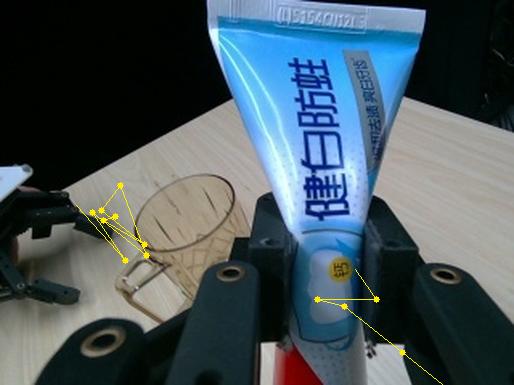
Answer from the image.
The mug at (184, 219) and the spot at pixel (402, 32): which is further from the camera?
The mug at (184, 219).
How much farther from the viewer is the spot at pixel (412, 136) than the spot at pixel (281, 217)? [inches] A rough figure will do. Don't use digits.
Twelve inches.
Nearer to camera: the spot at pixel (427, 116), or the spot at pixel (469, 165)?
The spot at pixel (469, 165).
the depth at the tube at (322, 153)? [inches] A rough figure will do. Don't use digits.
Three inches.
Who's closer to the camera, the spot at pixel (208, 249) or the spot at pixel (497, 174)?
The spot at pixel (208, 249).
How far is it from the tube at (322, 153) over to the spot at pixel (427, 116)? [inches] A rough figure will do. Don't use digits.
Sixteen inches.
